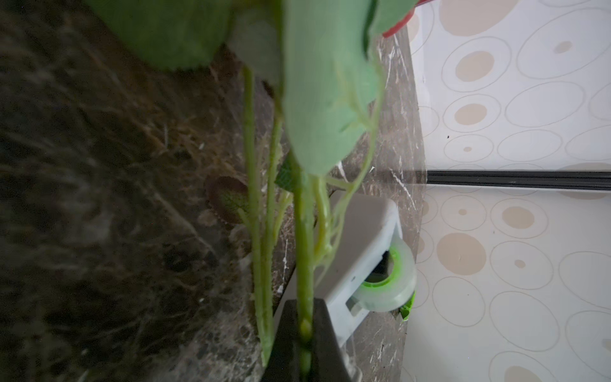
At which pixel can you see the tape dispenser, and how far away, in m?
(360,231), 0.140 m

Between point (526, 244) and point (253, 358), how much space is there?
676mm

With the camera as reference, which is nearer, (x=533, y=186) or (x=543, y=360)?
(x=543, y=360)

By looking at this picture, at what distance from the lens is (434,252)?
584 mm

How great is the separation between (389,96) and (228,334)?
12.05 inches

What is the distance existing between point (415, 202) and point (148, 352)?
1.689 feet

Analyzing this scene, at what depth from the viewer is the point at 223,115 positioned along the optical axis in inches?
3.74

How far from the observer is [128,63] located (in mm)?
67

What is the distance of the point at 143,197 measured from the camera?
73mm

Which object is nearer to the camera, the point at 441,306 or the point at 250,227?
the point at 250,227

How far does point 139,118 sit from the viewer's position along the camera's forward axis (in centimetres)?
7.1

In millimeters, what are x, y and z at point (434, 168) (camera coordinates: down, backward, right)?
(-64, -660, 409)

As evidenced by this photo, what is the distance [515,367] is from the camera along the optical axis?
420 millimetres

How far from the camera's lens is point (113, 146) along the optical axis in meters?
0.066

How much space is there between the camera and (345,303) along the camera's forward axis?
5.08 inches

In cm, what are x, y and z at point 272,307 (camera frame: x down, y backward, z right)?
(6.4, -12.6, -1.7)

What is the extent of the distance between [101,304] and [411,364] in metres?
0.634

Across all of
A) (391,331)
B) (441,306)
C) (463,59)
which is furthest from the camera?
(441,306)
